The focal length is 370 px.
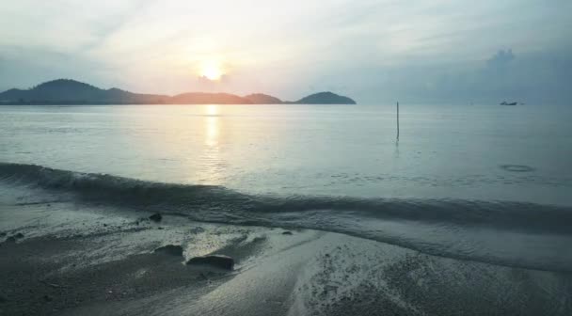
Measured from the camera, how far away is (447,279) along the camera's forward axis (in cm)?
736

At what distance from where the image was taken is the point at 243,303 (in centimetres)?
620

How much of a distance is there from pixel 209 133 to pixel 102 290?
161 ft

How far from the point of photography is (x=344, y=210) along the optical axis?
42.8ft

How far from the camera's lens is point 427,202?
45.8 ft

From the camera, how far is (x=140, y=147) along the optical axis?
110 ft

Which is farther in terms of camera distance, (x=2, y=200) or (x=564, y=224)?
(x=2, y=200)

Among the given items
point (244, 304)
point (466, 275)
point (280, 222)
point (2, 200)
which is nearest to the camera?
point (244, 304)

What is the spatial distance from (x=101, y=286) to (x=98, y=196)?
9.05 m

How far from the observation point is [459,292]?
269 inches

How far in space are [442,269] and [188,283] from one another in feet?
17.1

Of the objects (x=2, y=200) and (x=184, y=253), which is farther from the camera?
(x=2, y=200)

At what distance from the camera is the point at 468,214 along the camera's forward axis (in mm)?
12383

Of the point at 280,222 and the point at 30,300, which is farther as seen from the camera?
the point at 280,222

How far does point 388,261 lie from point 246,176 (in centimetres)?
1285

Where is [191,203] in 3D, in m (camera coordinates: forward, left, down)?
(13.52, 3.42, 1.65)

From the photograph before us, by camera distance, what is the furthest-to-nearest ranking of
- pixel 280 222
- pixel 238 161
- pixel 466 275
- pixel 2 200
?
pixel 238 161
pixel 2 200
pixel 280 222
pixel 466 275

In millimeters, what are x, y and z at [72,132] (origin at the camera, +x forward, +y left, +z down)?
(50531, 28791, -3496)

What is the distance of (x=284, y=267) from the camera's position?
25.6ft

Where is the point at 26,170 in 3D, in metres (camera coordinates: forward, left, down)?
(18.69, 12.95, 0.63)

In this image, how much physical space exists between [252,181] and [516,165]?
58.7 feet

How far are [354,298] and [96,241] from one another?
650cm

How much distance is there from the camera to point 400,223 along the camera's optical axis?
38.6ft
